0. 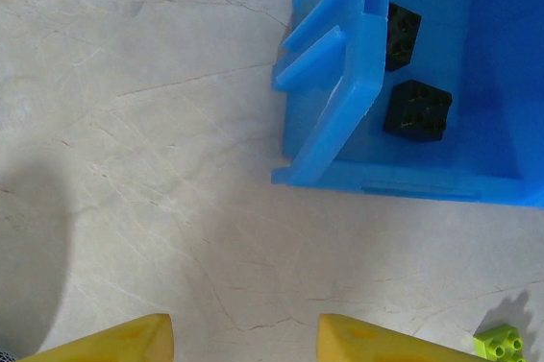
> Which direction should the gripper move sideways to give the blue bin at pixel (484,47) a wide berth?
left
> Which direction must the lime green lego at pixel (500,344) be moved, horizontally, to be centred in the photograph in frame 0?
left
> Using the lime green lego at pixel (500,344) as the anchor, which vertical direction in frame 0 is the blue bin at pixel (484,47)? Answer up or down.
up
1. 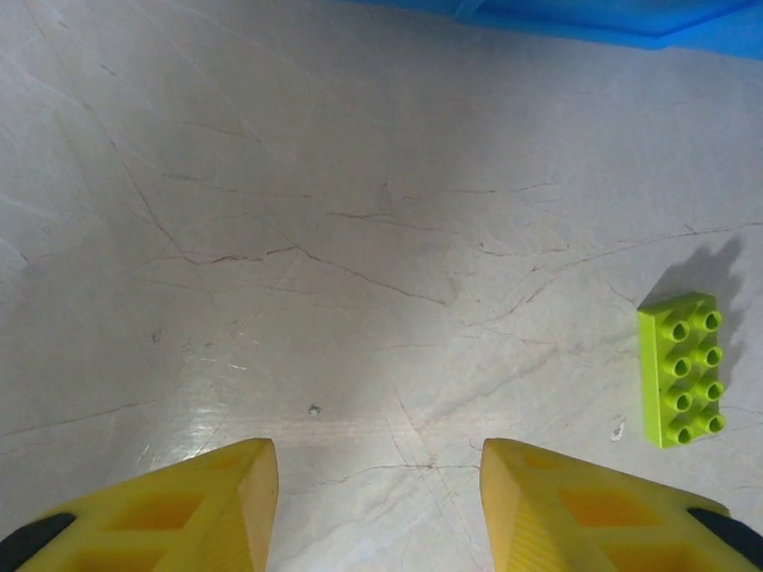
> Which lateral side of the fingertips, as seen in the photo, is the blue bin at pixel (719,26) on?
right
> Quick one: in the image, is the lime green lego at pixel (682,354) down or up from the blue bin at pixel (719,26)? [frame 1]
down
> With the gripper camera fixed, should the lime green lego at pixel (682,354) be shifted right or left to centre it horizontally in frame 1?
left
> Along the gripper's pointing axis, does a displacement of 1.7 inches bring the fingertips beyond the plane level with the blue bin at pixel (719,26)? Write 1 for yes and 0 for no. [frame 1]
0
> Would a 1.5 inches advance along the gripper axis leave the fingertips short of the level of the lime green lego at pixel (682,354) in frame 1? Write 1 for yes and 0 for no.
1
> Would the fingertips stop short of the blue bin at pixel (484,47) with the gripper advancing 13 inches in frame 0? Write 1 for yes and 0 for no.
0
